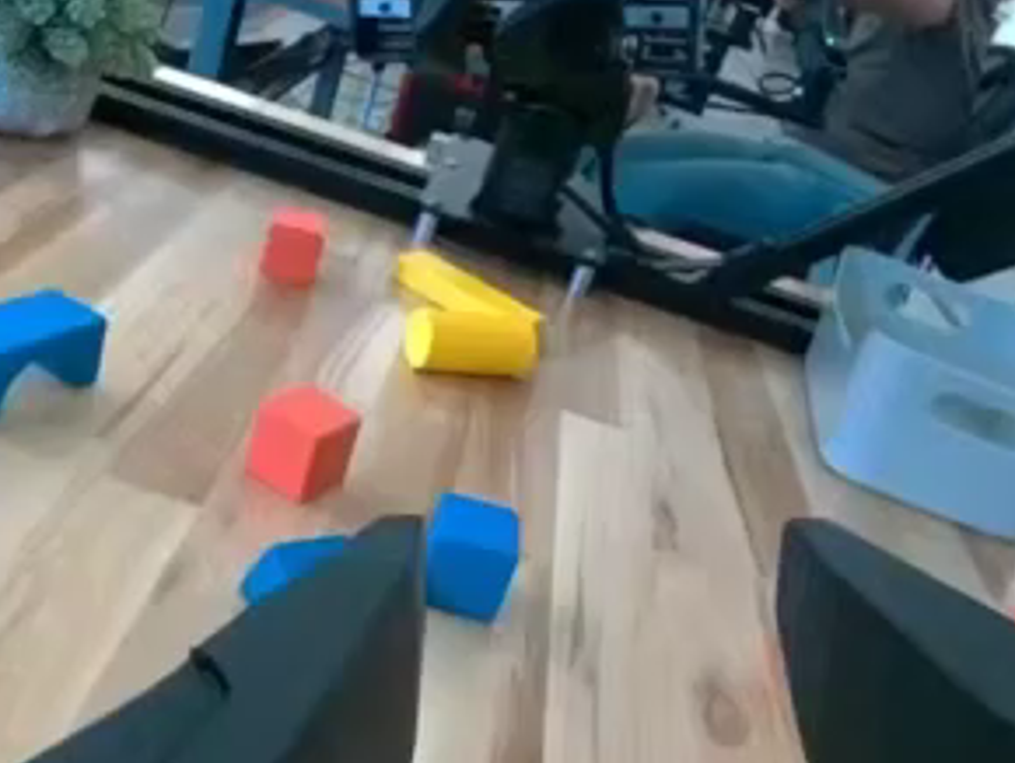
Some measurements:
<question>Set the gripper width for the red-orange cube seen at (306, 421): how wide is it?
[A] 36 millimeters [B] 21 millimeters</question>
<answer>A</answer>
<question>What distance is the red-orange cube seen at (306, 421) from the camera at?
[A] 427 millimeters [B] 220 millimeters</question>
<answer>A</answer>
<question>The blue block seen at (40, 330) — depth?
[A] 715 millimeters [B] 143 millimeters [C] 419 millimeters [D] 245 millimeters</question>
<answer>C</answer>
